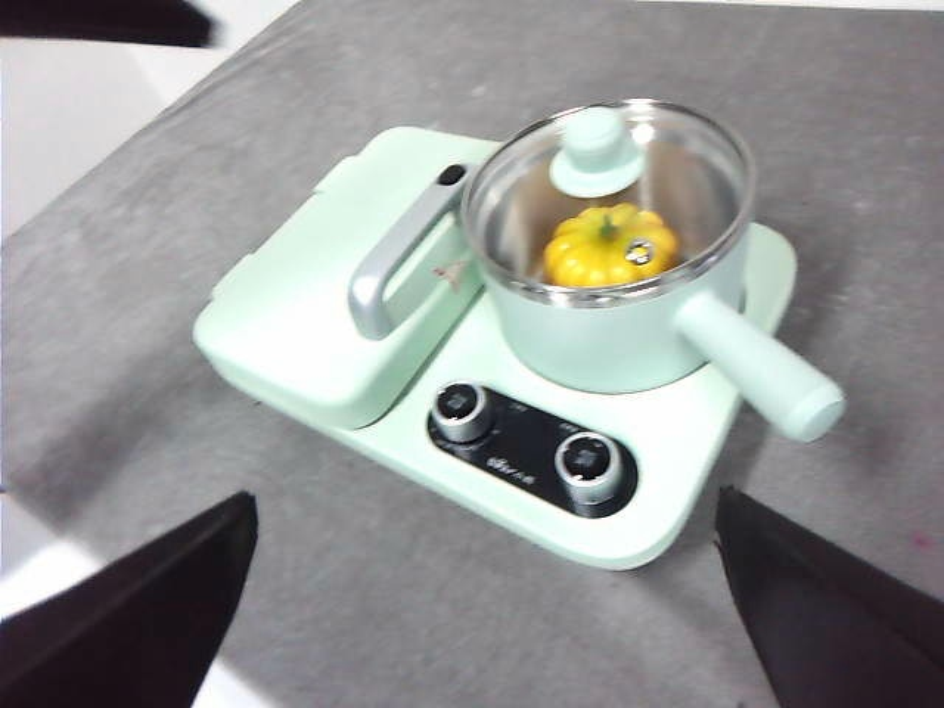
L/R offset from the fingertips to the yellow pumpkin = right 79 millimeters
the mint-green cylindrical steamer pot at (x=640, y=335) sideways correction = right 81 millimeters
the yellow pumpkin depth along approach from fingertips = 285 millimeters
